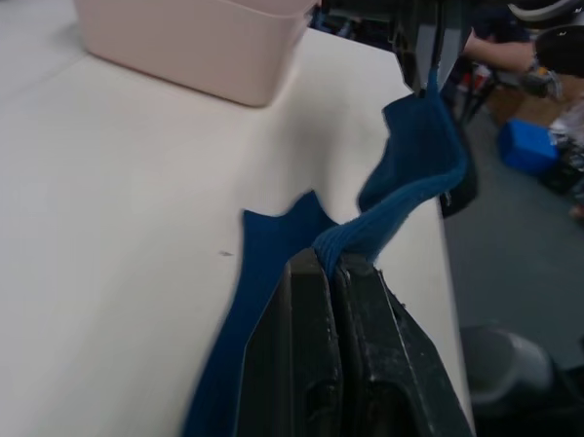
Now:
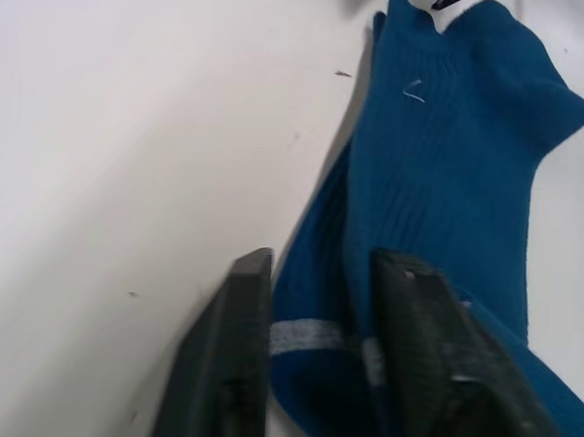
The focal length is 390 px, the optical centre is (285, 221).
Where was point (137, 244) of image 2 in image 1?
[110, 414]
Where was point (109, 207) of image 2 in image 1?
[90, 394]
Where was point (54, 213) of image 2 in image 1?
[56, 406]
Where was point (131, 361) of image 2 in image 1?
out of view
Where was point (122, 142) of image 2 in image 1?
[94, 346]
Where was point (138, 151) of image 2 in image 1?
[105, 350]
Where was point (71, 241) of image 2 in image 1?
[69, 422]
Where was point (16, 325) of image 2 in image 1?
out of view
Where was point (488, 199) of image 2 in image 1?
hidden
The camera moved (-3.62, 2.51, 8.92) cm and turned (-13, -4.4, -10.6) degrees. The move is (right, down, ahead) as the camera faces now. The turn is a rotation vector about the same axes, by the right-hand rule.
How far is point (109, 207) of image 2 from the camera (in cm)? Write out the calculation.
Match in image 1: (90, 394)
Lens distortion: small
Corrected for the turn = (90, 394) rotated by (13, 4.4, 10.6) degrees = (118, 261)
Parallax in y = 261 - 207 = 54 px
Pixels from centre = 261 - 221 = 40 px
Depth = (focal length * move down - pixels from centre * move ahead) / parallax = (390 * 2.51 - 40 * 8.92) / 54 = (978.9 - 356.8) / 54 = 622.1 / 54 = 11.5 cm
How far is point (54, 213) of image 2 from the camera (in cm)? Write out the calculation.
Match in image 1: (56, 406)
Lens distortion: small
Corrected for the turn = (56, 406) rotated by (13, 4.4, 10.6) degrees = (88, 265)
Parallax in y = 265 - 213 = 52 px
Pixels from centre = 265 - 221 = 44 px
Depth = (focal length * move down - pixels from centre * move ahead) / parallax = (390 * 2.51 - 44 * 8.92) / 52 = (978.9 - 392.48) / 52 = 586.42 / 52 = 11.3 cm
